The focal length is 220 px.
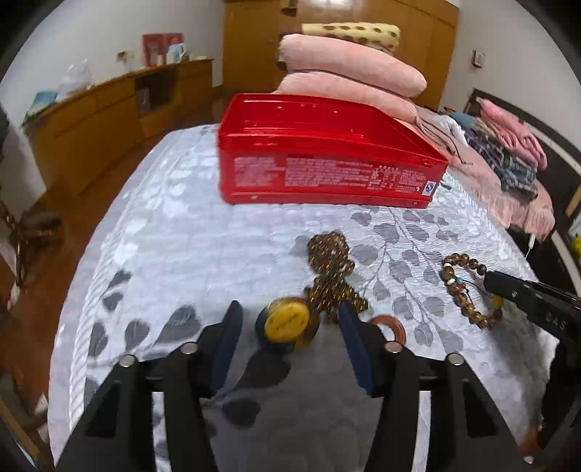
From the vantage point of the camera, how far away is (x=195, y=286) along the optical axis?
14.2 cm

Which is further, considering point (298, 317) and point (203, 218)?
point (203, 218)

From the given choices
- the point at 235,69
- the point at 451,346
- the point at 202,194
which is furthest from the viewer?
the point at 235,69

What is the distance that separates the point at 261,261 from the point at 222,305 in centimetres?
4.4

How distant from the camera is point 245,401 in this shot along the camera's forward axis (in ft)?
0.32

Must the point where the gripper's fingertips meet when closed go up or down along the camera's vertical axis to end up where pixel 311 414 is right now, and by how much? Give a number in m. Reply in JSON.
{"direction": "down", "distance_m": 0.055}

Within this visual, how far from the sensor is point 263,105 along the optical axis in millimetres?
320

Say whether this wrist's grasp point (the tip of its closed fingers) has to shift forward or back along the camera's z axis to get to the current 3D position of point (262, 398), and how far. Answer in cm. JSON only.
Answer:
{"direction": "back", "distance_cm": 3.1}

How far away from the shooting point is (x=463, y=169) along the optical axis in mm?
682

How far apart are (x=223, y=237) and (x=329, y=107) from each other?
31.6 centimetres

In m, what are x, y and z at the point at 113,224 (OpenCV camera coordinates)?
(-0.178, -0.023, 0.172)

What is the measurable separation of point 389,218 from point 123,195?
0.997 feet

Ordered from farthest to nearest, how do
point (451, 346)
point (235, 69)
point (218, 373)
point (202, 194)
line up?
1. point (235, 69)
2. point (202, 194)
3. point (451, 346)
4. point (218, 373)

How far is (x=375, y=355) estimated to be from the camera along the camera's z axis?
0.213ft

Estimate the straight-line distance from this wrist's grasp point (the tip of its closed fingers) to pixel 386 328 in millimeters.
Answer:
66

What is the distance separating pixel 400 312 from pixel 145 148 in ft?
6.03

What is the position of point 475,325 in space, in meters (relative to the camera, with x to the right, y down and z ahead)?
(0.160, 0.068, 0.135)

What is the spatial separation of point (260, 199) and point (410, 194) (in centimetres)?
16.4

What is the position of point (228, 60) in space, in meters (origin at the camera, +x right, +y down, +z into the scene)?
(-1.071, -3.194, 2.701)

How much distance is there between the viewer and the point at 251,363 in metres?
0.11

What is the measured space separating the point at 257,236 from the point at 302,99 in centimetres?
28.9

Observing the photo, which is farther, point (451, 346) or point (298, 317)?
point (451, 346)

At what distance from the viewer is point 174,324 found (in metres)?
0.12

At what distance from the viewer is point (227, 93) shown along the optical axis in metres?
2.84

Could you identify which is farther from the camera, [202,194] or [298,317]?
[202,194]

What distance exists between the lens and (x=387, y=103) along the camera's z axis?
76.3 cm

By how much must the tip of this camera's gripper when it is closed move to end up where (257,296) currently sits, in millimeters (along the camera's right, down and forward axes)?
(-22, -2, 13)
